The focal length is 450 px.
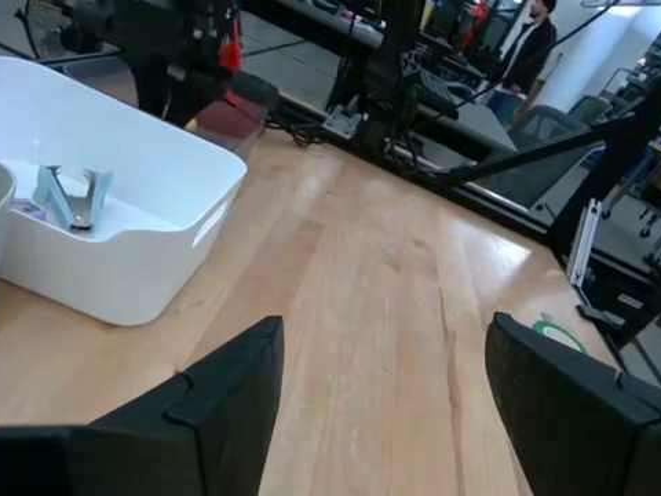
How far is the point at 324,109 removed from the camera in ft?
2.705

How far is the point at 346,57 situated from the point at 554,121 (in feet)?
3.202

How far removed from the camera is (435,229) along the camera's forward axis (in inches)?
24.16

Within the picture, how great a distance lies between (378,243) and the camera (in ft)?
1.679

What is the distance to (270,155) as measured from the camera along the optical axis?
0.598 m

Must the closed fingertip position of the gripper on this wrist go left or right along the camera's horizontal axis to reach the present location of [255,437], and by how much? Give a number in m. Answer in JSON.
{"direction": "left", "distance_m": 0.027}

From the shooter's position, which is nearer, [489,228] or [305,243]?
[305,243]

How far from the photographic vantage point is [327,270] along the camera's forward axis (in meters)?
0.420

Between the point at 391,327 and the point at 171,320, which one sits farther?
the point at 391,327

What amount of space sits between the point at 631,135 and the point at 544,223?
0.625ft

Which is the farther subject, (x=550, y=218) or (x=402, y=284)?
(x=550, y=218)

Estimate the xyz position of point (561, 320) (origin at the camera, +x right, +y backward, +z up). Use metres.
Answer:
(0.283, -0.537, -0.089)

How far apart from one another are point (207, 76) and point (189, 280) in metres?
0.188

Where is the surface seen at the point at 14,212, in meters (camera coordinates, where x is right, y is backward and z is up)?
(-0.167, -0.237, 0.018)

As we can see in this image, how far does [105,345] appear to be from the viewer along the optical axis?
0.859ft

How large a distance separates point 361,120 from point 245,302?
1.708 ft

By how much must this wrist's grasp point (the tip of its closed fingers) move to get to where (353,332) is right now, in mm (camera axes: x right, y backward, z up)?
(6, -252, -48)

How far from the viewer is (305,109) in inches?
30.45

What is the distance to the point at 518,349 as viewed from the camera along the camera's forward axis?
87 millimetres

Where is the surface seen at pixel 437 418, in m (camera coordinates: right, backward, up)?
(0.077, -0.318, -0.123)

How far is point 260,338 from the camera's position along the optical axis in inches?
3.59

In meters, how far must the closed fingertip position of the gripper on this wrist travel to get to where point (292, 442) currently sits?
0.177

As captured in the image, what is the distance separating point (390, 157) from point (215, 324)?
51.0cm

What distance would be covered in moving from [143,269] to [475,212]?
1.990 ft

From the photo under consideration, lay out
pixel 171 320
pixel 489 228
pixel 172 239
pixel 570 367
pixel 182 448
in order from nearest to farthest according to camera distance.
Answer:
1. pixel 182 448
2. pixel 570 367
3. pixel 172 239
4. pixel 171 320
5. pixel 489 228

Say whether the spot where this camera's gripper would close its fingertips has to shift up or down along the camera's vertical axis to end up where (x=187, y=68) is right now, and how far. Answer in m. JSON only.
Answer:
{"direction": "up", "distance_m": 0.177}

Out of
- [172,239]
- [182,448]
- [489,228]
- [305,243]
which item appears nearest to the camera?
[182,448]
